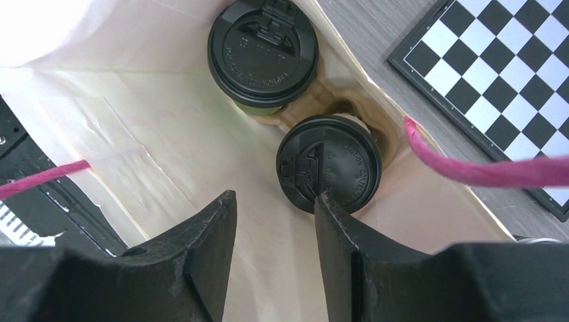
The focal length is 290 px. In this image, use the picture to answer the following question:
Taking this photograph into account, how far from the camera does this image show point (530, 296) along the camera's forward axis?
0.030 m

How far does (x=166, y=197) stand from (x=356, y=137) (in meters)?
0.135

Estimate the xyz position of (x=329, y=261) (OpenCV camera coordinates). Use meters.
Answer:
(0.018, 0.036, 0.109)

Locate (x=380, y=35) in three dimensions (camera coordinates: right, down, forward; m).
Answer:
(0.132, -0.172, 0.385)

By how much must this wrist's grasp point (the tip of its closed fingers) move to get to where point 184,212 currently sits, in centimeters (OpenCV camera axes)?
(-5.1, 0.9, 1.4)

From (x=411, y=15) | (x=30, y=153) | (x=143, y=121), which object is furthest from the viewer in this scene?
(x=411, y=15)

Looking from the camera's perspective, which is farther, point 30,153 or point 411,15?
point 411,15

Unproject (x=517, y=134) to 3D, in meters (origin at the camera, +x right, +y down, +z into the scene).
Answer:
(0.308, -0.039, 0.374)

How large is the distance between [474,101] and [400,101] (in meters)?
0.090

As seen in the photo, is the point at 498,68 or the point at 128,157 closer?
the point at 128,157

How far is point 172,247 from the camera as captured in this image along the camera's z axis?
0.079 meters

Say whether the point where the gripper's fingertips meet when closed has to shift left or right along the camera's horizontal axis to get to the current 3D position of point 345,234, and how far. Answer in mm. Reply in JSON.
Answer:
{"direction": "right", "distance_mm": 23}

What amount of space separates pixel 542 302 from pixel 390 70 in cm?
40.0

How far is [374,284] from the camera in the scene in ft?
0.191

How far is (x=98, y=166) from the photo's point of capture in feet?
0.448

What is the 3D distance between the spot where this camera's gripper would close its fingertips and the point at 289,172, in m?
0.088

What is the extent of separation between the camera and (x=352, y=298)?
75 mm

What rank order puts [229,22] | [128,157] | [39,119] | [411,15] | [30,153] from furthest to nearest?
[411,15], [30,153], [229,22], [128,157], [39,119]

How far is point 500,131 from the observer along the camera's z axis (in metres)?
0.373

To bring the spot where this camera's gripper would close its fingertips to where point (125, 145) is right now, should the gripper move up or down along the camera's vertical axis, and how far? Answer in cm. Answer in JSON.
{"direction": "up", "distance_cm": 2.8}

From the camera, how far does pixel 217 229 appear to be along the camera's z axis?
0.104 meters

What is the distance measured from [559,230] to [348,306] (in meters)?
0.489

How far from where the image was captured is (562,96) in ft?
1.239

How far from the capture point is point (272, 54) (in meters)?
0.216

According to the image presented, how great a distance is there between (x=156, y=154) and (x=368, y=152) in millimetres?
144

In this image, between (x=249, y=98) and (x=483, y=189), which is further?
(x=483, y=189)

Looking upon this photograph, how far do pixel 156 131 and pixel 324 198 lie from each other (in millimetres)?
115
